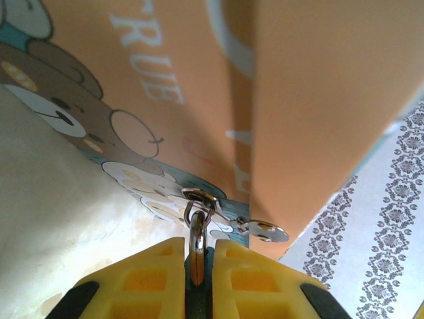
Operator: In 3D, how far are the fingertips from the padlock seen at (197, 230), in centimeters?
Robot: 1.4 centimeters.
